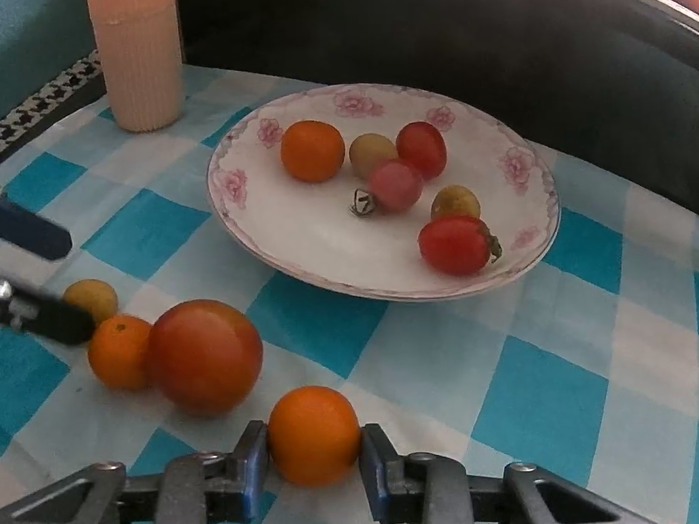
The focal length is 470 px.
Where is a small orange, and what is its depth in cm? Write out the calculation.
Position in the image: (315, 434)
Edges: (312, 385), (316, 487)
Span in the image = √((316 − 312)² + (487 − 385)²) = 102 px
Physical span ≈ 3.0 cm
Depth = focal length × physical span ÷ span in the image = 470 × 3.0 ÷ 102 = 13.8 cm
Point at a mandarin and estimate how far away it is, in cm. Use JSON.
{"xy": [120, 352], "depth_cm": 16.3}
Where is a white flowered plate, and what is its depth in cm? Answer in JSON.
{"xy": [246, 230], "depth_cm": 20.2}
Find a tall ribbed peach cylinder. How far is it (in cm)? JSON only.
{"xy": [131, 12], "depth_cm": 21.6}
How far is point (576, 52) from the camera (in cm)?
20.3
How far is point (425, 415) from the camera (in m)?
0.171
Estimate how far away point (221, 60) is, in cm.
34.3
